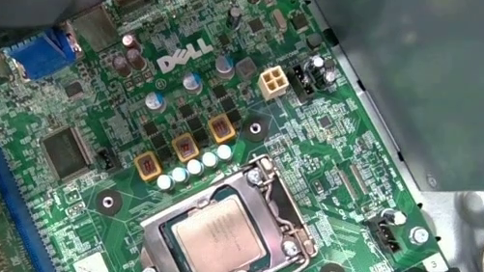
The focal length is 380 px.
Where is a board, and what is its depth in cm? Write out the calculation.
Position in the image: (323, 143)
Opposite edges: (50, 254), (355, 91)
Apparent span = √((355 − 50)² + (254 − 91)²) = 346 px
Real span ≈ 16.0 cm
Distance = focal length × real span ÷ apparent span = 380 × 16.0 ÷ 346 = 17.6 cm
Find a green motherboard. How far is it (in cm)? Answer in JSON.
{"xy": [75, 131], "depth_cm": 17.8}
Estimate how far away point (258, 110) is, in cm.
17.9
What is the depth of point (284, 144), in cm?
17.8
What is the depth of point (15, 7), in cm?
11.8
